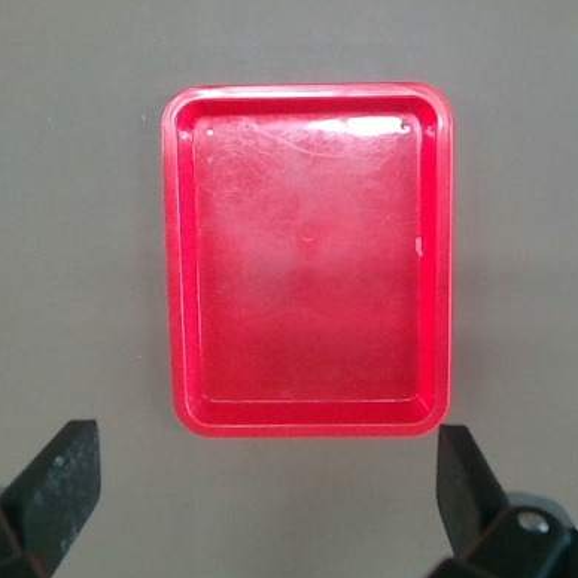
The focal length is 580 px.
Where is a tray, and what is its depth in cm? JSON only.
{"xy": [310, 191], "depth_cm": 55.9}
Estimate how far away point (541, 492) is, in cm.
58.6
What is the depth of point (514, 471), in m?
0.584
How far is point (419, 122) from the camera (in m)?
0.548
